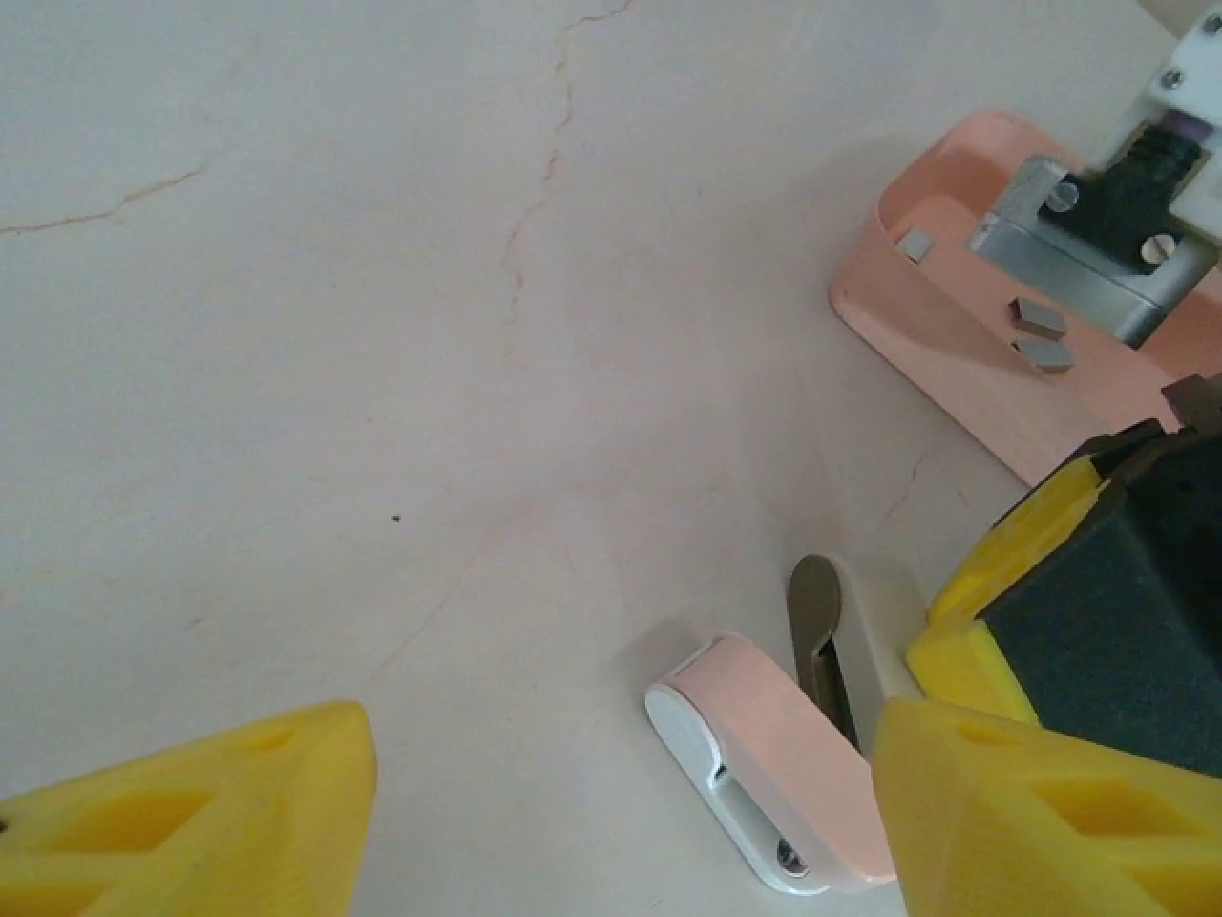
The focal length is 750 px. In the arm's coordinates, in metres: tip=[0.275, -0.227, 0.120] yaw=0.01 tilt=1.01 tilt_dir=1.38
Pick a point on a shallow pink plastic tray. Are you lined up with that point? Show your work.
Shallow pink plastic tray: pixel (921, 356)
Where the gripper would land if lowered straight down: (495, 814)
Error right in the picture ≈ 0.143 m
Error up in the picture ≈ 0.153 m
Picture right, in the arm's axes = (cos(yaw), sin(yaw)) = (cos(0.01), sin(0.01)) = (1.000, 0.010)
Picture up, in the arm's axes = (-sin(yaw), cos(yaw)) = (-0.010, 1.000)
Move = error right × picture right + error up × picture up = 0.143 × (1.000, 0.010) + 0.153 × (-0.010, 1.000) = (0.141, 0.154) m
Target = tip + move = (0.275, -0.227) + (0.141, 0.154) = (0.416, -0.073) m
Length of the move = √(0.141² + 0.154²) = 0.209 m
Lined up (within 0.02 m)? 0.209 ≥ 0.02, so no
